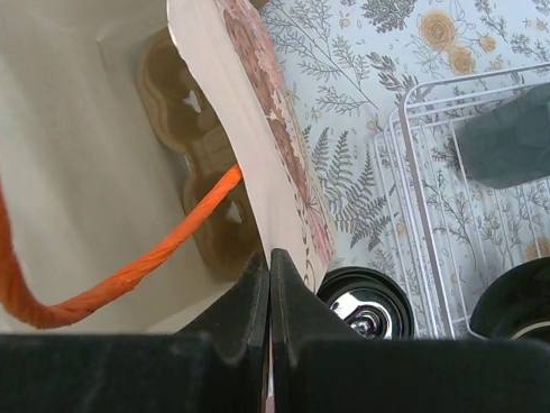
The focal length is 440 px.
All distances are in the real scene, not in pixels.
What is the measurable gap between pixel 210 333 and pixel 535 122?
1.133ft

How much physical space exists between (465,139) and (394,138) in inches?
2.65

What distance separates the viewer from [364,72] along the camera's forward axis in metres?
0.443

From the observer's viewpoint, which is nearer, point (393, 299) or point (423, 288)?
point (393, 299)

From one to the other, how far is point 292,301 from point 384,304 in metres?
0.248

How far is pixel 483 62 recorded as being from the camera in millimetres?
464

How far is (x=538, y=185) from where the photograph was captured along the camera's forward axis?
18.42 inches

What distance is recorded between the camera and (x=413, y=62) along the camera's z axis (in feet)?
1.482

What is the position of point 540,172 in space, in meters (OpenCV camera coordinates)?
(0.218, -0.028, 0.358)

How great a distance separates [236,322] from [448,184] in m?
0.412

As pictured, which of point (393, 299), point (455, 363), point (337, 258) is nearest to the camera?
point (455, 363)

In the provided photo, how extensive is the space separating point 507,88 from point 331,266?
10.56 inches

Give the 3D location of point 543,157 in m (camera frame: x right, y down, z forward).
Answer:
(0.211, -0.038, 0.343)

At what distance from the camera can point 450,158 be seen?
45.3 centimetres

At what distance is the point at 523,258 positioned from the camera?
18.13 inches

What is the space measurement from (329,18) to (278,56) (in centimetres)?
6.7

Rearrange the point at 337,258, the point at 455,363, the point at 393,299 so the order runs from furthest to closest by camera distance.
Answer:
the point at 337,258, the point at 393,299, the point at 455,363

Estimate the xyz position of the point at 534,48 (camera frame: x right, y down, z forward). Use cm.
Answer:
(28.4, -17.2, 47.5)

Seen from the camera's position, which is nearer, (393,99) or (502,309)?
(502,309)

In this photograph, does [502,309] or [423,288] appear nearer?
[502,309]

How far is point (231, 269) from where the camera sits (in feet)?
0.829

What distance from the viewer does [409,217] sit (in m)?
0.443

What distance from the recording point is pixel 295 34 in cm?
43.4
